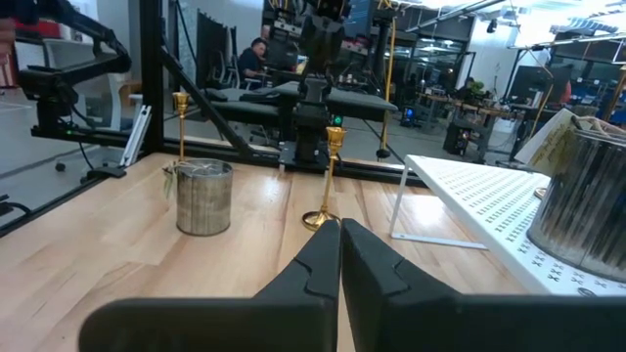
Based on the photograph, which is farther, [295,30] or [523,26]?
[523,26]

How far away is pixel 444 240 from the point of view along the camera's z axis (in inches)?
20.94

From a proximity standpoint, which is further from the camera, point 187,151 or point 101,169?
point 187,151

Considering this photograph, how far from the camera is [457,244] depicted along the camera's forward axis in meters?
0.52

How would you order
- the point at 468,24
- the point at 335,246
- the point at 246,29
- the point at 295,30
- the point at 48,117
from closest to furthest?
the point at 335,246 < the point at 295,30 < the point at 48,117 < the point at 246,29 < the point at 468,24

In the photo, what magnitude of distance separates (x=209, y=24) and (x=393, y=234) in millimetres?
3618

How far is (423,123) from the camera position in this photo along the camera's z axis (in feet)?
15.79

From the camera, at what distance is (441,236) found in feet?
1.78

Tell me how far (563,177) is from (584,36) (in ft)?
17.16

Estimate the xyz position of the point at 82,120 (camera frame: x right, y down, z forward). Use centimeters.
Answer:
(-58.4, -14.7, 80.7)

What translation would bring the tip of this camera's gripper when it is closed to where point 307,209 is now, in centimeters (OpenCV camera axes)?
(-1.7, 3.8, 46.4)

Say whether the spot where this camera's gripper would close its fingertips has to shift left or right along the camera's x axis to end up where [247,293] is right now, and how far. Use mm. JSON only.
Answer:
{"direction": "left", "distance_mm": 80}

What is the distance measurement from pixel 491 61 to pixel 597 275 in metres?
5.02

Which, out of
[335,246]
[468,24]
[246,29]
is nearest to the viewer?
[335,246]

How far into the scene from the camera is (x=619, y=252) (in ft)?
0.69

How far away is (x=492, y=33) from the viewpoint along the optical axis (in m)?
4.31

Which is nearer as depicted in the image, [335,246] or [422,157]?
[335,246]

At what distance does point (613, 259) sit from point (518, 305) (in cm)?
25.5

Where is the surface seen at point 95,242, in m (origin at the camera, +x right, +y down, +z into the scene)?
(-0.273, 0.081, 0.400)

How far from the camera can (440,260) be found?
470mm

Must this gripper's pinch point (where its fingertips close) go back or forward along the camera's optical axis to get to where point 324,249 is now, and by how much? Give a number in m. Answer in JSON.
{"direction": "back", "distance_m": 0.030}

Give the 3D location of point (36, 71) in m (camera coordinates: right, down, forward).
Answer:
(-0.601, -0.233, 0.691)

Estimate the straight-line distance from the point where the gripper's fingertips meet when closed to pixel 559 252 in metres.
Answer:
0.21

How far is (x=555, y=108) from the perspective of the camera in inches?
159.54

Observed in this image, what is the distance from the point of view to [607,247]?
212mm

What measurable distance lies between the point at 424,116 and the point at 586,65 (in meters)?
2.03

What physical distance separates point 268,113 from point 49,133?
0.63 metres
